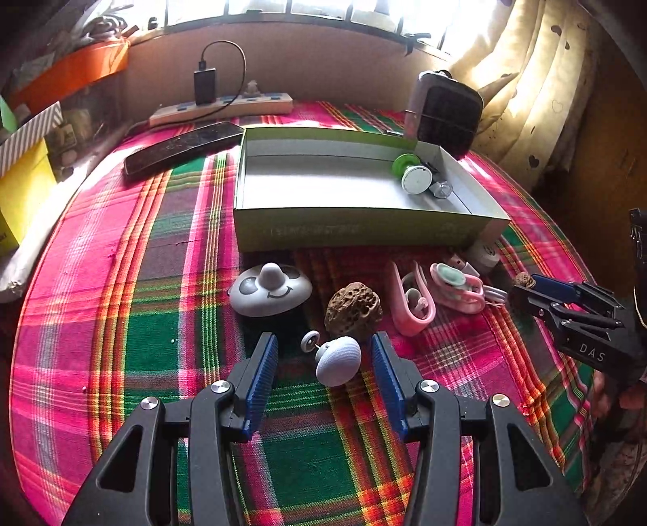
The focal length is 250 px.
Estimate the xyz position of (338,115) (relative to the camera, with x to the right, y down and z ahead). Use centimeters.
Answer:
(2.8, -29.5, 39.5)

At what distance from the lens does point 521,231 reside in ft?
0.815

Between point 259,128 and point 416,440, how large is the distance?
0.270m

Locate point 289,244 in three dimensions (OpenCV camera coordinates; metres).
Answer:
(-0.022, -0.020, 0.159)

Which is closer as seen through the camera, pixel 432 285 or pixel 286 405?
pixel 286 405

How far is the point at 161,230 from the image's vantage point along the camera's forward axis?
16.4 cm

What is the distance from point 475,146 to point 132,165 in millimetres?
912

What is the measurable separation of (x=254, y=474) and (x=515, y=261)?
0.929ft

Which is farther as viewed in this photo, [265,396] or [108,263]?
[108,263]

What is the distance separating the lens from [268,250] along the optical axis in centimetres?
15.9

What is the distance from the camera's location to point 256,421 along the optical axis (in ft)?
0.237

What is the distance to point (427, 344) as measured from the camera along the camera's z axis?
0.452 feet

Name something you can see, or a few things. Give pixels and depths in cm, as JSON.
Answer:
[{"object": "white mushroom-shaped knob", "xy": [338, 360], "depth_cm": 10.4}, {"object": "shallow green-and-white box", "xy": [364, 231], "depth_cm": 16.4}]

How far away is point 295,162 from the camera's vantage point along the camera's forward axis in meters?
0.240

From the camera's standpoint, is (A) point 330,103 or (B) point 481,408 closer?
(B) point 481,408

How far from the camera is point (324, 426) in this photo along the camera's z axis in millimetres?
104

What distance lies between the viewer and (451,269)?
0.148 meters

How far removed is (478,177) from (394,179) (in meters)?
0.198
